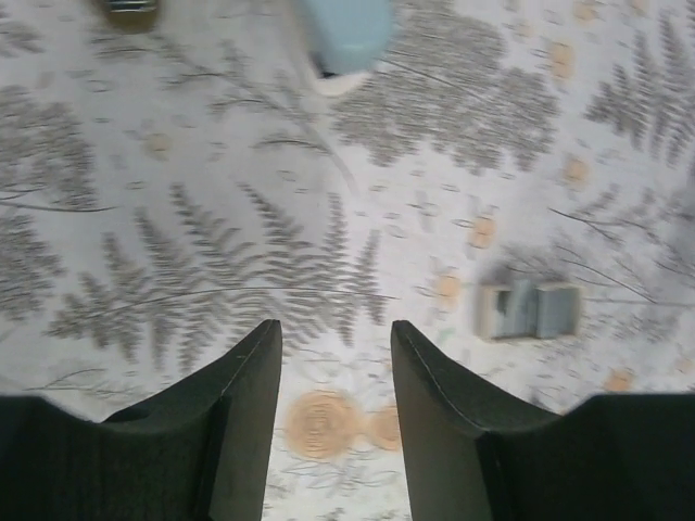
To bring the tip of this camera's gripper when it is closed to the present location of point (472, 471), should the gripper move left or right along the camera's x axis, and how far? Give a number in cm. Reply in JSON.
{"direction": "right", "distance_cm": 1.8}

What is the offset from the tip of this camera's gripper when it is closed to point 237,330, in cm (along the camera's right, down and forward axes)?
(-5.1, 1.4, 7.7)

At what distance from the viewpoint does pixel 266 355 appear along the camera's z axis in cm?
11.2

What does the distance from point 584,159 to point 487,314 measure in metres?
0.10

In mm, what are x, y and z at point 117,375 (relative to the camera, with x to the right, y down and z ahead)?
(-108, 54, 217)

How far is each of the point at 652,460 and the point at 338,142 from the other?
205 millimetres

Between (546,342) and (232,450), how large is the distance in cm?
23.0

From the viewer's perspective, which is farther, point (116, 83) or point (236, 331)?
point (236, 331)

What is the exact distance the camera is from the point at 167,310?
218mm

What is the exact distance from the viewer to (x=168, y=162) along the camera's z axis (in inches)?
8.17

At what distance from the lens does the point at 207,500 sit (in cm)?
6.5

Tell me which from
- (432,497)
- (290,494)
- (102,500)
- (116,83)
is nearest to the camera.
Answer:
(102,500)

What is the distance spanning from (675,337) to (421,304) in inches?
6.73

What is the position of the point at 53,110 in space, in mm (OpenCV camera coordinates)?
(-123, -63, 194)

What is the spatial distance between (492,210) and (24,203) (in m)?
0.22

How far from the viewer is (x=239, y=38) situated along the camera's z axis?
20.6 centimetres

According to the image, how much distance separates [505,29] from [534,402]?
20.3 cm

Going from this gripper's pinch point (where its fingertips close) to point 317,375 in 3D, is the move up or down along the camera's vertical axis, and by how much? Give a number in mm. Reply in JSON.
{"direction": "down", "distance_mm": 38}

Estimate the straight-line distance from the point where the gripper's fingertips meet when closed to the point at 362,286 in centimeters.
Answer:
8.8

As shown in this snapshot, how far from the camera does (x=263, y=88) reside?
21.1 centimetres

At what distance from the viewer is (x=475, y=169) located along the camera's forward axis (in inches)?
9.43

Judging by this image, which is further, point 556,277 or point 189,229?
point 556,277

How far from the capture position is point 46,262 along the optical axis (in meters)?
0.20

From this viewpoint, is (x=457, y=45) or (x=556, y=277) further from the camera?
(x=556, y=277)

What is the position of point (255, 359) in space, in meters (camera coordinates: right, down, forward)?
(-0.021, 0.022, 0.104)

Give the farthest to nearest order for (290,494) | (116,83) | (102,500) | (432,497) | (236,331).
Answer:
(290,494) → (236,331) → (116,83) → (432,497) → (102,500)

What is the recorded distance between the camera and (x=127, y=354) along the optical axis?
21.7 centimetres
